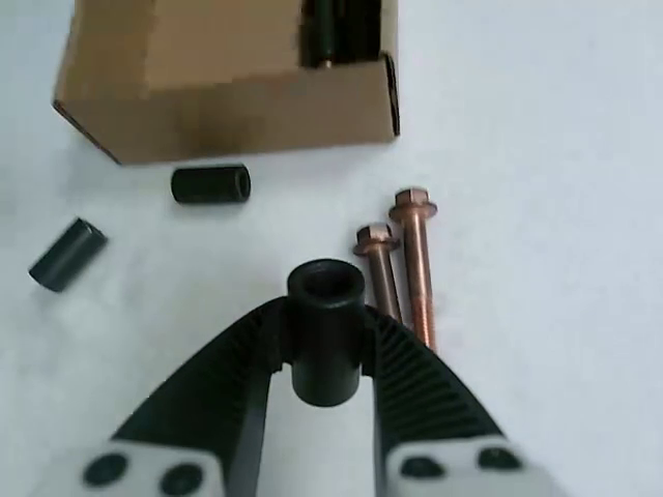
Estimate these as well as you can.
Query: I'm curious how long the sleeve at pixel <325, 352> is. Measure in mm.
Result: 43 mm
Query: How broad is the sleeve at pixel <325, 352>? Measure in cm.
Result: 2.0 cm
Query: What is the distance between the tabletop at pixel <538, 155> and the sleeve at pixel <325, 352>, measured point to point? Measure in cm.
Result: 14.7 cm
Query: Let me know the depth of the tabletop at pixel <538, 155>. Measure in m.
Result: 0.212 m
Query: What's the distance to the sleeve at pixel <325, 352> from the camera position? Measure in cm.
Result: 12.2 cm
